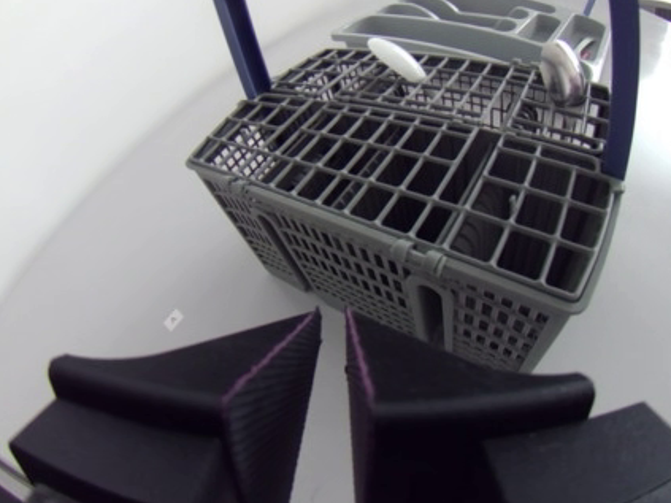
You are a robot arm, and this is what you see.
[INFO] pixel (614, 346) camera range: 0.17 meters.
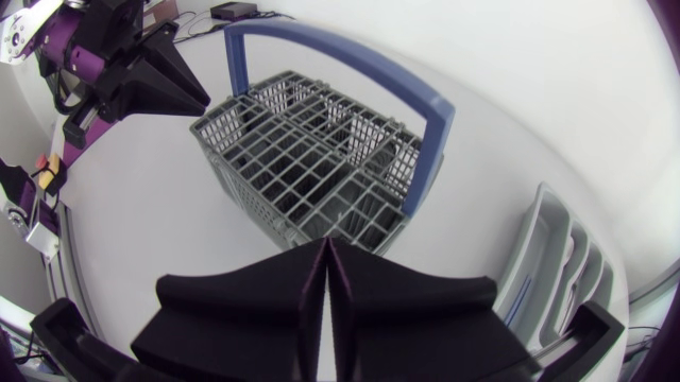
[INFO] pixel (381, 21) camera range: 0.58 meters.
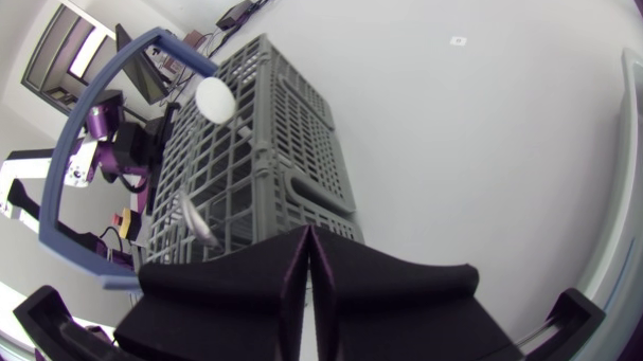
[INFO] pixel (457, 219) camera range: 0.16 meters.
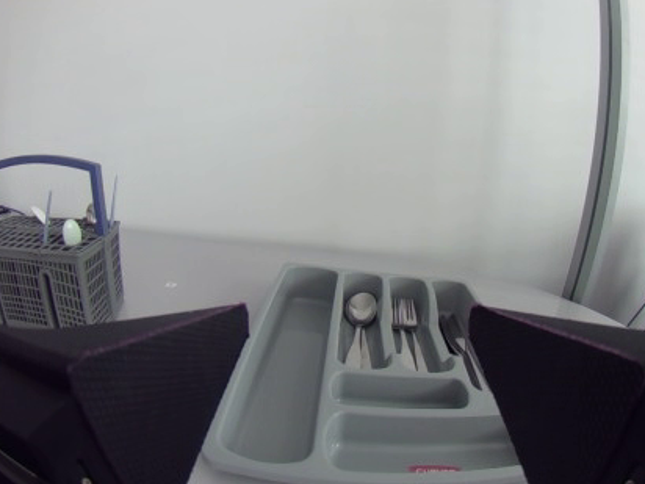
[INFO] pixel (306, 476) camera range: 0.21 meters.
